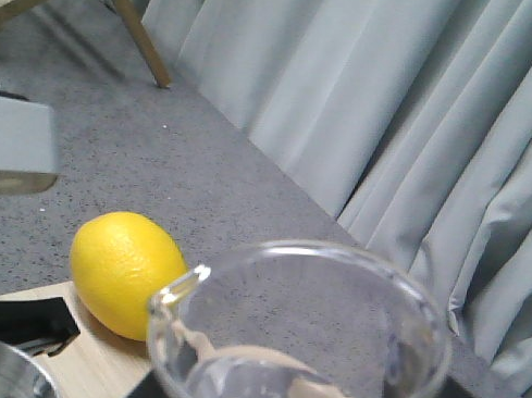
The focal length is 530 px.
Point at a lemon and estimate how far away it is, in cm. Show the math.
Location: (130, 271)
Opposite edges: (92, 315), (151, 220)
Size in the image = sqrt((151 - 92)^2 + (315 - 220)^2) = 112 px
Real size ≈ 6.7 cm
Distance from the camera = focal length * real size / size in the image = 530 * 6.7 / 112 = 31.7 cm
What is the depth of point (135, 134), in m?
0.60
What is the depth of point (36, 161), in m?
0.15
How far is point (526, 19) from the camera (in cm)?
50.6
